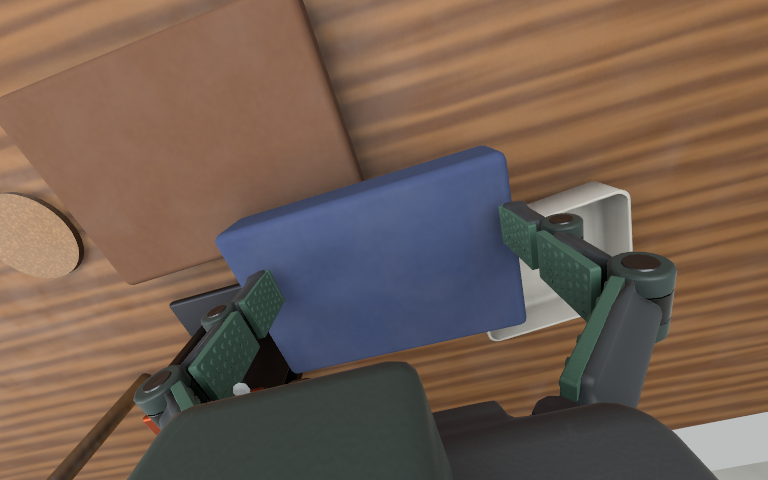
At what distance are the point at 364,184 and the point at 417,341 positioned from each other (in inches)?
4.83

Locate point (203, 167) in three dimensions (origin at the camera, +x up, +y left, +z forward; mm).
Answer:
(52, 128, 205)

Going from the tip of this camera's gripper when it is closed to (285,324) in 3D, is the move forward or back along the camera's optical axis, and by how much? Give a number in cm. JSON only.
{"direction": "forward", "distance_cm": 4.0}

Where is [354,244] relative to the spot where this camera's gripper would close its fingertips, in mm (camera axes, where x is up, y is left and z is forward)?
(7, 19, 13)

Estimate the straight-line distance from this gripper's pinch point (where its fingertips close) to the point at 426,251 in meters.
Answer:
0.030

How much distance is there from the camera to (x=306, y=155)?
0.666ft

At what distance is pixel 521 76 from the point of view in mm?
212

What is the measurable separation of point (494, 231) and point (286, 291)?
0.473 ft

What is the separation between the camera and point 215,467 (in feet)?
0.087

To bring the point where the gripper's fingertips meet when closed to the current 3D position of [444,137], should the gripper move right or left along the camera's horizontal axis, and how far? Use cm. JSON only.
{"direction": "right", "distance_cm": 4.8}

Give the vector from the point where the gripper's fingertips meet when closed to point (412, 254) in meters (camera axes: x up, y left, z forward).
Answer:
(0.000, -0.018, 0.015)

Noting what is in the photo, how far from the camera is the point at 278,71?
0.182m

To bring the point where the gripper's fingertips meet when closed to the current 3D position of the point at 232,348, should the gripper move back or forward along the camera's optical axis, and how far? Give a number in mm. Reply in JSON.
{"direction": "back", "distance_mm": 44}

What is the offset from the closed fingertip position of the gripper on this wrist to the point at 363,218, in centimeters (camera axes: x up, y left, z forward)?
(2.3, 1.3, 0.5)

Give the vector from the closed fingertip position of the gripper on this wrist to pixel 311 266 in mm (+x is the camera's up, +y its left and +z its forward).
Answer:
(-8, 49, 20)

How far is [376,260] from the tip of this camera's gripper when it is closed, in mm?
18

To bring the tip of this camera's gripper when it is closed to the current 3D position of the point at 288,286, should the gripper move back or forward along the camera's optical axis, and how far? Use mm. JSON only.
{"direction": "forward", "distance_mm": 26}

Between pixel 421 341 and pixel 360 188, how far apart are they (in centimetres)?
12.3

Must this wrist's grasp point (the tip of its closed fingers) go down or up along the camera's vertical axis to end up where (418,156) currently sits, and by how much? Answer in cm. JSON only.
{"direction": "up", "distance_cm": 7.7}

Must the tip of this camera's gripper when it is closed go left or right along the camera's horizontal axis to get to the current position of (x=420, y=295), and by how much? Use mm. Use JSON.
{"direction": "right", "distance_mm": 25}
